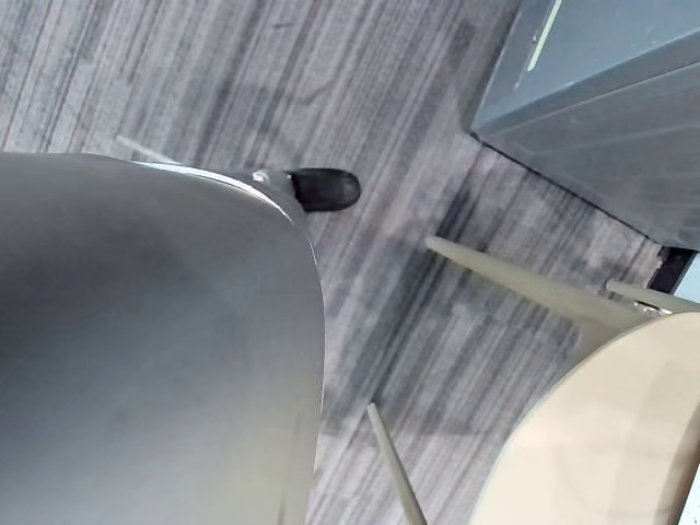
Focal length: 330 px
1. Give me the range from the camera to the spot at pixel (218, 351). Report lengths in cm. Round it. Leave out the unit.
11
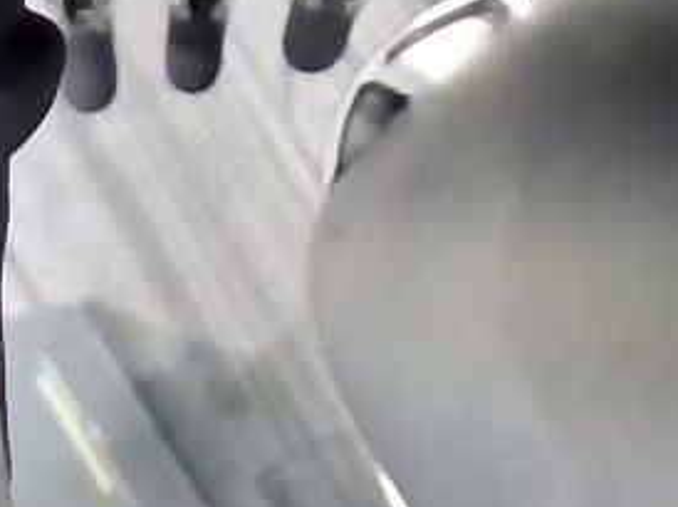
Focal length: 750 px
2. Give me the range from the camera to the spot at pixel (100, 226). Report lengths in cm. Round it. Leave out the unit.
63
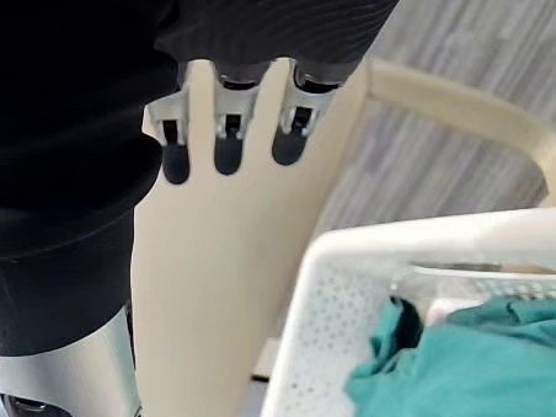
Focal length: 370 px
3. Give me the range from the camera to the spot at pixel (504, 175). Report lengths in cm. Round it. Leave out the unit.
80
